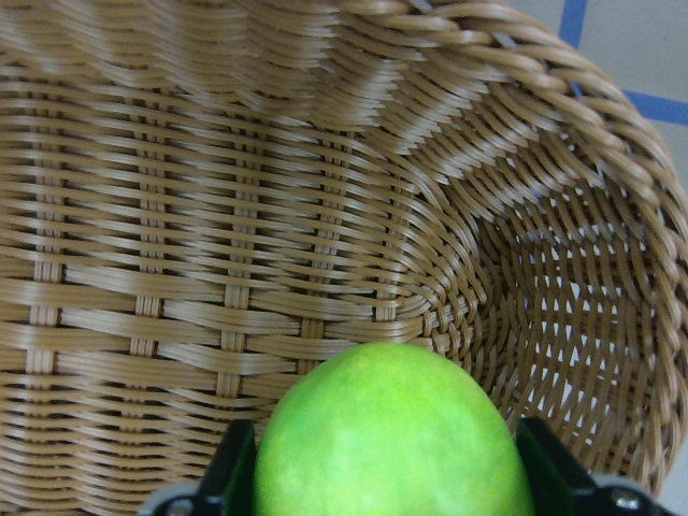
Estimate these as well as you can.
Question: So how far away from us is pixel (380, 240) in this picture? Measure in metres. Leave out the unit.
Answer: 0.198

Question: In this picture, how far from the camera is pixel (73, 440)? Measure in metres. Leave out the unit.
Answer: 0.189

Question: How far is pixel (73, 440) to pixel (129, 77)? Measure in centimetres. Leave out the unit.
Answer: 13.5

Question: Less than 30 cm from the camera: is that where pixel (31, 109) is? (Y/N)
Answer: Y.

